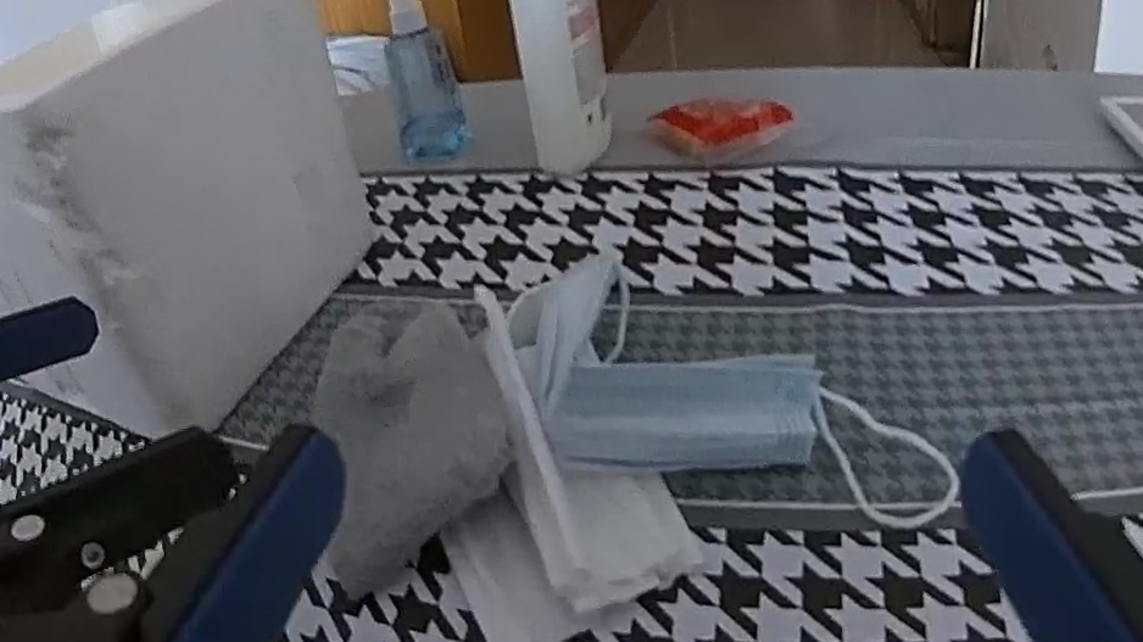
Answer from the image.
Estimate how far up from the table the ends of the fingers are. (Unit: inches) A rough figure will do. The fingertips are 4 inches off the table.
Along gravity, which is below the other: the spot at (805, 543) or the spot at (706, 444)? Of the spot at (805, 543) and the spot at (706, 444), the spot at (805, 543) is lower.
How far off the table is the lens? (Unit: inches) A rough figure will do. The camera is 8 inches above the table.
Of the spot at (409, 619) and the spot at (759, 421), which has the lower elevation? The one that's lower is the spot at (409, 619).
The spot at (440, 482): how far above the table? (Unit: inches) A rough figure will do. The spot at (440, 482) is 1 inch above the table.
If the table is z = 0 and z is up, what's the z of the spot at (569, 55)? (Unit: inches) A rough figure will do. Relative to the table, the height of the spot at (569, 55) is 3 inches.
